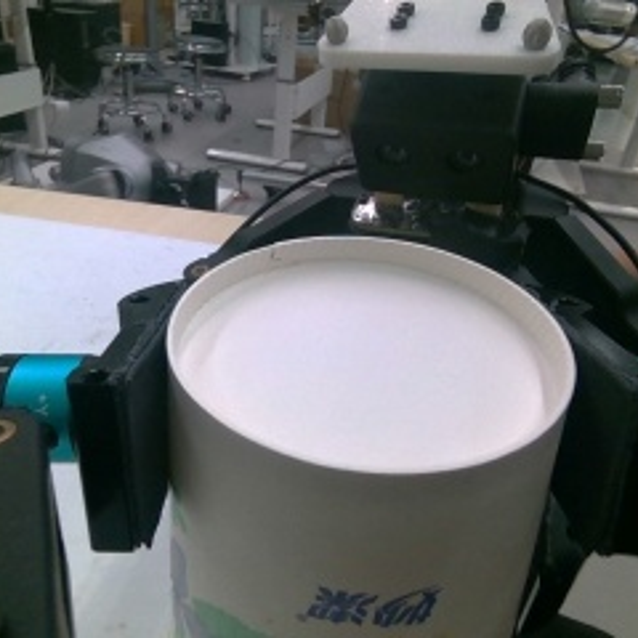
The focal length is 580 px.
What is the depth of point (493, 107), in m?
0.133
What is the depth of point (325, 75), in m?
2.987
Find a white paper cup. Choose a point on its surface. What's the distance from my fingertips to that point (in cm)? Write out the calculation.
Where the fingertips would meet: at (344, 356), depth ≈ 11.4 cm
White paper cup: at (370, 365), depth ≈ 8.1 cm
Forward = object depth - fingertip depth = 8.1 - 11.4 = -3.3 cm
Right of the fingertips ≈ 0.1 cm
Down from the fingertips ≈ -0.1 cm
Straight-line distance = √(forward² + right² + down²) = √((-3.3)² + 0.1² + (-0.1)²) = 3.3 cm
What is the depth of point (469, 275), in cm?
9.7
